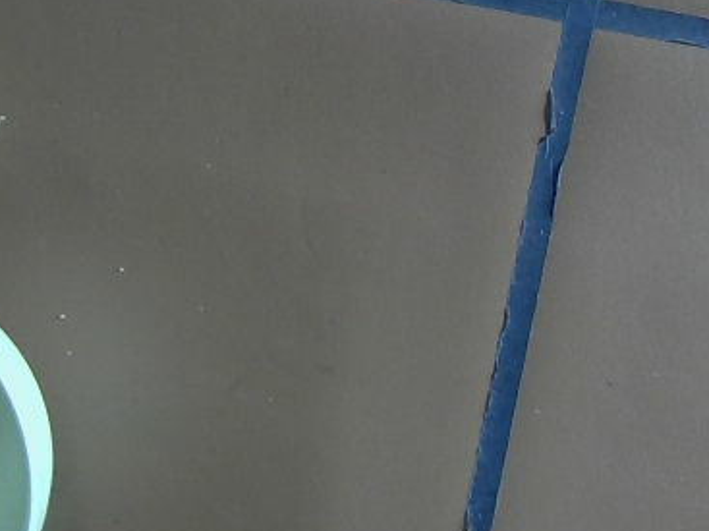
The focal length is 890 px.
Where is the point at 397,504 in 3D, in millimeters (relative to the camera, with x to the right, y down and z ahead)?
(15, 83, 319)

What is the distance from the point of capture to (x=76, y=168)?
1.029 ft

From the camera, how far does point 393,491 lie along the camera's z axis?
0.318 meters

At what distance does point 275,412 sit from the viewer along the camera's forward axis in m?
0.318

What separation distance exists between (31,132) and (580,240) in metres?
0.193

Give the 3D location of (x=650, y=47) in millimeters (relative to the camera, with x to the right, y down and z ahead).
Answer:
(99, -73, 292)

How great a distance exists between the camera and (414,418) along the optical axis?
31.4 cm

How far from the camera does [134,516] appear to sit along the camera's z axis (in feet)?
1.074

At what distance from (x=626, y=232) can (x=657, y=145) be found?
0.031 meters

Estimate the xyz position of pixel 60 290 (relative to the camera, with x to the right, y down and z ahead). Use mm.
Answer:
(-102, 8, 320)

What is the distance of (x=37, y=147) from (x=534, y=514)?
0.703ft

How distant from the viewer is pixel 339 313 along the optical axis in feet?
1.024

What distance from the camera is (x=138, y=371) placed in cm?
32.1

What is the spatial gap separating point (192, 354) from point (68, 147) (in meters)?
0.083

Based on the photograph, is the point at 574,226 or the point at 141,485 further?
the point at 141,485

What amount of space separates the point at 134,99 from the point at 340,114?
7.1 centimetres

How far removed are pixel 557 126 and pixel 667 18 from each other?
51 mm

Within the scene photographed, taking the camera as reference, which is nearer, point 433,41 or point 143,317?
point 433,41

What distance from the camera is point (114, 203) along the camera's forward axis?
314 millimetres

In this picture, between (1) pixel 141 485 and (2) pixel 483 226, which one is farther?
(1) pixel 141 485

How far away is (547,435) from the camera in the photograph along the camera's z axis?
0.311m
